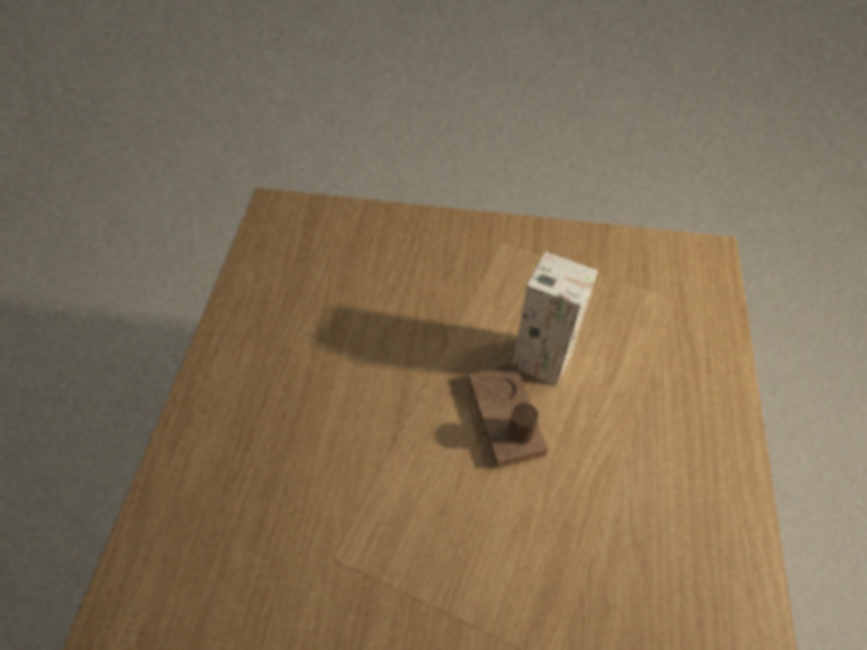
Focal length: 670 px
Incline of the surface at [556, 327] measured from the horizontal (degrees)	90°
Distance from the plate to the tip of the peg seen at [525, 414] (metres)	0.04 m
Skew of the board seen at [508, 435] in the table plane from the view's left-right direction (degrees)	75°
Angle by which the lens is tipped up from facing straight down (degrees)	35°
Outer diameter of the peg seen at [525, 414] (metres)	0.03 m
